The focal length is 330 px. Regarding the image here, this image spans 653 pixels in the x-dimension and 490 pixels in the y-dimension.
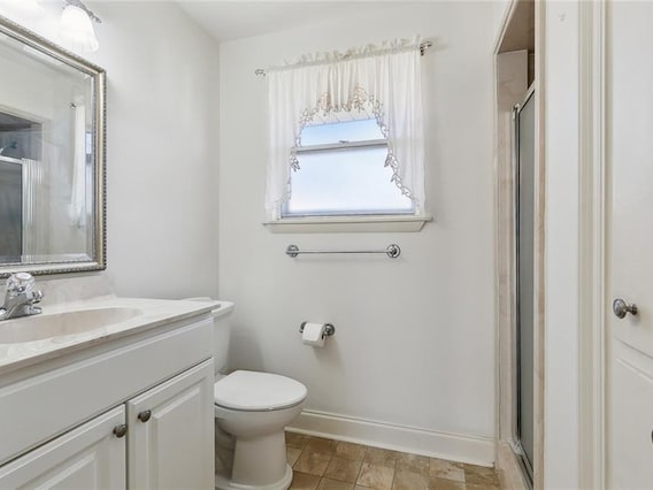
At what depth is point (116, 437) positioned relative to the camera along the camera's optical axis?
866 mm

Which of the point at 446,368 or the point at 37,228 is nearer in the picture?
the point at 37,228

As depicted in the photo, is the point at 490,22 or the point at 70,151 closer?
the point at 70,151

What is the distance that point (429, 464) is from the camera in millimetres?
1691

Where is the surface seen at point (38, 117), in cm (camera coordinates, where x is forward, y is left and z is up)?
(120, 103, 45)

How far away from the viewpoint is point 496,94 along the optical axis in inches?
63.3

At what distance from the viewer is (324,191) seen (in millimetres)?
2006

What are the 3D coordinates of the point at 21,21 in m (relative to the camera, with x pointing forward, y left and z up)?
(1.15, 1.05, 0.77)

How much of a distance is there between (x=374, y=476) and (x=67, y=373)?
1426 mm

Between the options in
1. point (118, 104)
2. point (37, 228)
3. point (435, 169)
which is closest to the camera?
point (37, 228)

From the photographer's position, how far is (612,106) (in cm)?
67

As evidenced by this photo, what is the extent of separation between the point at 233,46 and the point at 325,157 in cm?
95

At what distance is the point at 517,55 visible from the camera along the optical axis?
157 centimetres

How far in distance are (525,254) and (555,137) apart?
2.37ft

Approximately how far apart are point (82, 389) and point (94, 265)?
29.5 inches

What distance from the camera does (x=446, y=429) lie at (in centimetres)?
175

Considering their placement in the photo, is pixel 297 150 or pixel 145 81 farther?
pixel 297 150

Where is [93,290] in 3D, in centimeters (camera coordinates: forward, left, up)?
(137, 95, -19)

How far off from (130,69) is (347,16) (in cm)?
118

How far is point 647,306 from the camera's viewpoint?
1.87 feet

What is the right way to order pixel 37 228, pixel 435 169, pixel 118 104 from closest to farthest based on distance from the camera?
1. pixel 37 228
2. pixel 118 104
3. pixel 435 169

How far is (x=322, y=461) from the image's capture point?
5.59 feet

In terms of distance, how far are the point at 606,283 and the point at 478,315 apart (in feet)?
3.52
